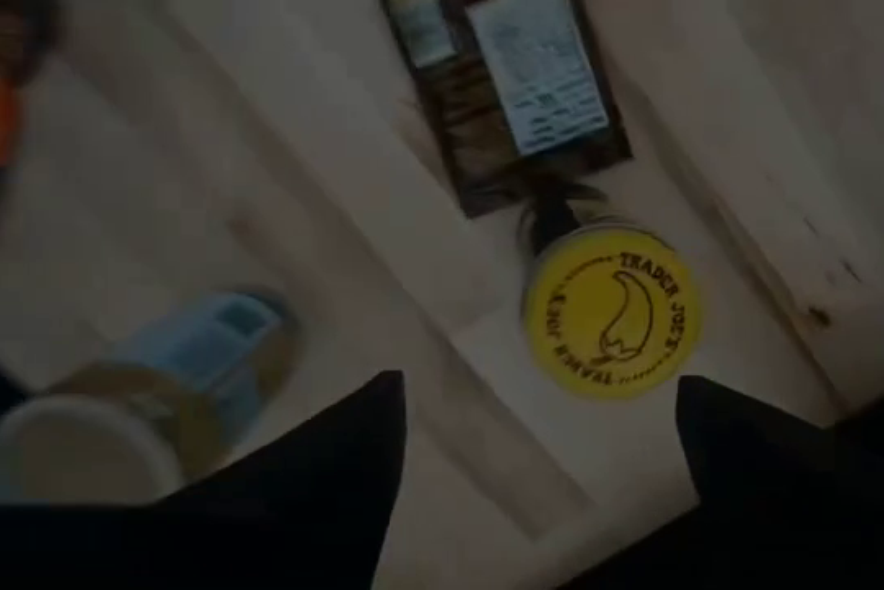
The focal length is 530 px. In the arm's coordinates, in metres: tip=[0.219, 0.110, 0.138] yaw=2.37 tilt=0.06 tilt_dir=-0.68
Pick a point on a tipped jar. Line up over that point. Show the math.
Tipped jar: at (606, 312)
Spot straight below the gripper: (544, 315)
Error right in the image ≈ 0.016 m
Error up in the image ≈ 0.002 m
Image right, in the arm's axes = (cos(yaw), sin(yaw)) = (cos(2.37), sin(2.37)) = (-0.717, 0.697)
Image up, in the arm's axes = (-sin(yaw), cos(yaw)) = (-0.697, -0.717)
Move = error right × image right + error up × image up = 0.016 × (-0.717, 0.697) + 0.002 × (-0.697, -0.717) = (-0.013, 0.010) m
Target = tip + move = (0.219, 0.110) + (-0.013, 0.010) = (0.206, 0.120) m
Distance to move = √((-0.013)² + 0.010²) = 0.016 m
Lined up before moving (within 0.02 m)? 0.016 < 0.02, so yes
